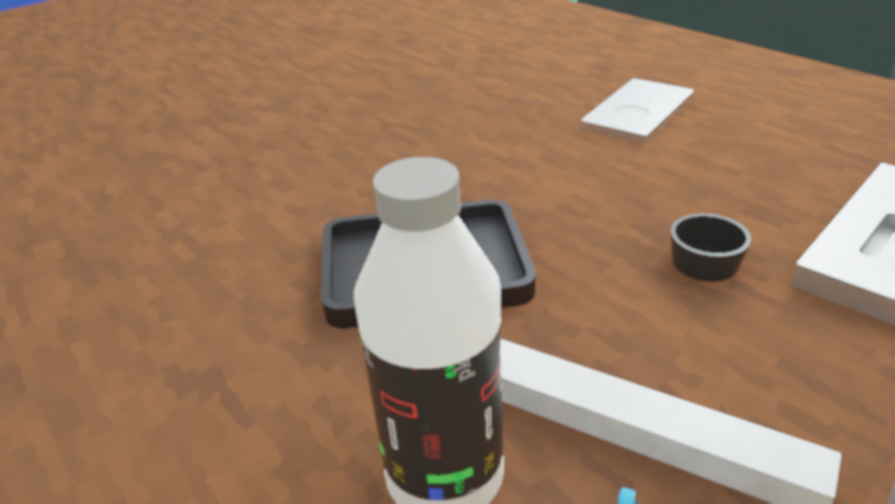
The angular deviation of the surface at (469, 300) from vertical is 26 deg.
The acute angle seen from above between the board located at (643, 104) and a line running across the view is 54 deg.
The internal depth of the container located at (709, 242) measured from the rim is 2.1 cm.
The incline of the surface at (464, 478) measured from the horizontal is 90 deg.
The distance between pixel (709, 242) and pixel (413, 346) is 29.0 cm.
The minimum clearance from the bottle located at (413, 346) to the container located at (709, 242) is 17.8 cm.
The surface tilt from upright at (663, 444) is 1 deg.
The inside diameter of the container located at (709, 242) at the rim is 4.3 cm.
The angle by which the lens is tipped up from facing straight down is 55 deg.
